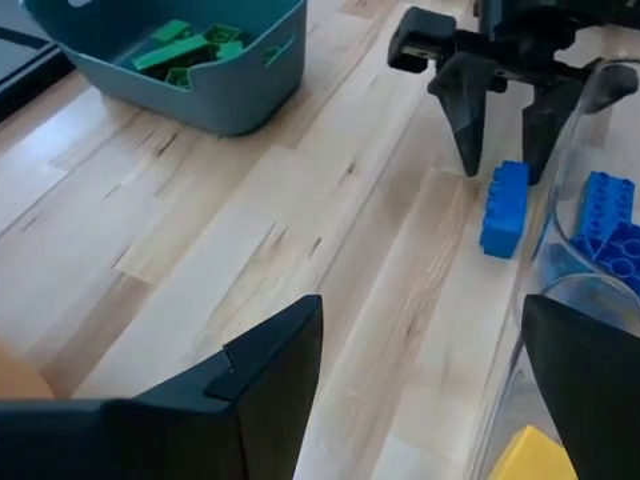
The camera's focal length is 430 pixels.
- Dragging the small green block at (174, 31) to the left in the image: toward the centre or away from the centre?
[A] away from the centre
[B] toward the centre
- [A]
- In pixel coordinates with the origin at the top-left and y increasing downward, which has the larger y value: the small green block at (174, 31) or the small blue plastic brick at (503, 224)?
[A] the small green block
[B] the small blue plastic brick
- [B]
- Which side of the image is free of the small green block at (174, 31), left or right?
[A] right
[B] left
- [A]
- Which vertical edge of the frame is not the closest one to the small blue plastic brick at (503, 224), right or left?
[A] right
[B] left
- [B]
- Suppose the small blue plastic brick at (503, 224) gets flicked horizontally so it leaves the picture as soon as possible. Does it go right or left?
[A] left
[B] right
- [B]
